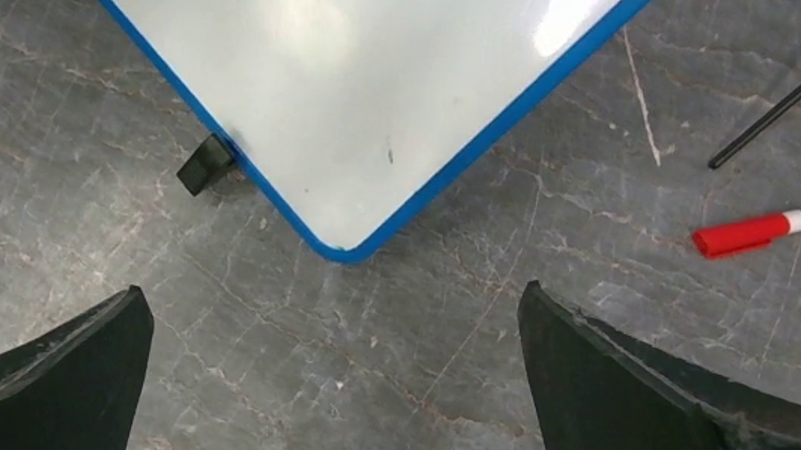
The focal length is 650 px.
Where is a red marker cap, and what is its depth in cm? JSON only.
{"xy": [723, 241], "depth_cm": 29.2}
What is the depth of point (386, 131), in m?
0.24
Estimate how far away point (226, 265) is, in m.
0.29
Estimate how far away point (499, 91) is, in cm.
21.6
